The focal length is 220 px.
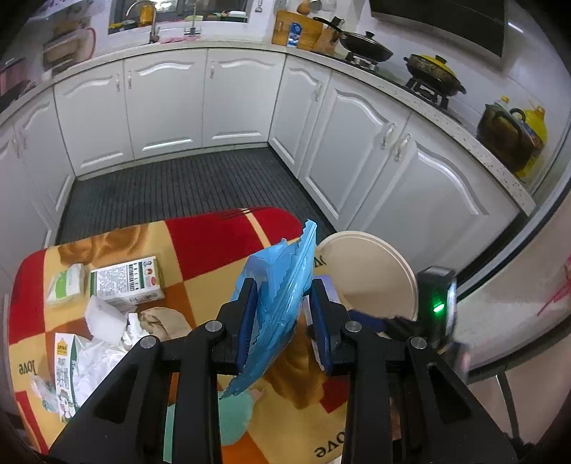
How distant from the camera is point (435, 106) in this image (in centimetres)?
46.0

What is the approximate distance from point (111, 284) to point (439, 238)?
31.11 inches

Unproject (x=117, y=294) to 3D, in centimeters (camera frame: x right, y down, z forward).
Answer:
(-19.7, 7.3, 20.1)

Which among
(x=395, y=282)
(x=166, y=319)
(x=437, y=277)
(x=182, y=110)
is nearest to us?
(x=437, y=277)

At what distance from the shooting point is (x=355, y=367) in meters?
0.057

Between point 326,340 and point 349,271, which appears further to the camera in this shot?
point 349,271

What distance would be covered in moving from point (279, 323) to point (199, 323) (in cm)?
18.4

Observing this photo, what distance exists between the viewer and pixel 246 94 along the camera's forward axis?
3.711ft

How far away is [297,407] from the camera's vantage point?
0.633ft

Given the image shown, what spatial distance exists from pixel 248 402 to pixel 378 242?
1.460ft

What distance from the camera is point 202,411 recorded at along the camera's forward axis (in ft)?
0.130

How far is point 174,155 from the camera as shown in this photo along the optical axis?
1.235m

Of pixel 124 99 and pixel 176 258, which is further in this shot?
pixel 124 99

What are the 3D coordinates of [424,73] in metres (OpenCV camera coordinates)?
(0.556, -0.625, 0.548)

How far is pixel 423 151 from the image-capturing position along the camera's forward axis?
1.776 feet

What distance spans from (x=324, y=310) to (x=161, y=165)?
1.429 metres

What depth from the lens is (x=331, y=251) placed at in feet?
1.624

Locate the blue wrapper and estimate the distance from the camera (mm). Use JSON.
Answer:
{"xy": [282, 286], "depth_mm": 105}
